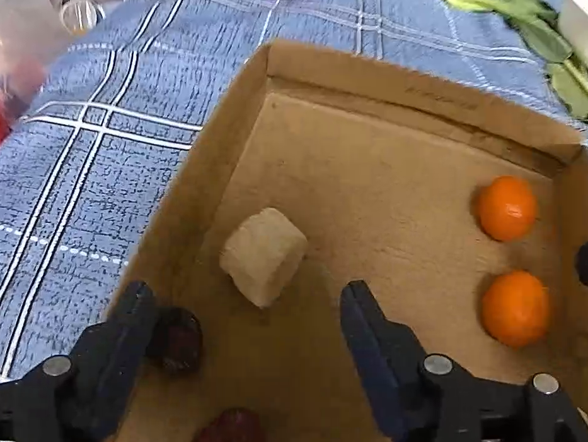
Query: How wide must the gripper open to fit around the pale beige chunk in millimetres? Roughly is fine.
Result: 29 mm, roughly.
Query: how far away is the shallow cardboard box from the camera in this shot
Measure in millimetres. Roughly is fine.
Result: Roughly 194 mm from the viewpoint.
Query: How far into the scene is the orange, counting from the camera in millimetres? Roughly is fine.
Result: Looks like 154 mm.
